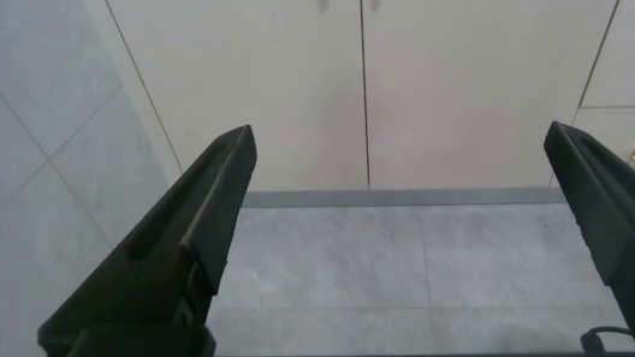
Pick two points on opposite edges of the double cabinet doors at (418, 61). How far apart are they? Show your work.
Actual span ≈ 82.1 cm
Edges: (136, 61), (592, 61)
Span in the image = 592 − 136 = 456 px
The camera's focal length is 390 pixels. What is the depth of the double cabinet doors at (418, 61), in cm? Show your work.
Distance = focal length × actual span / span in the image = 390 × 82.1 / 456 = 70.2 cm
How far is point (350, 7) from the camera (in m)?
0.634
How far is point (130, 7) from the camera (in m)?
0.622
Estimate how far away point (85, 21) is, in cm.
61.6
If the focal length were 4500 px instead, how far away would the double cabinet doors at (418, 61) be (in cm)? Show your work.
Distance = focal length × actual span / span in the image = 4500 × 82.1 / 456 = 810.2 cm
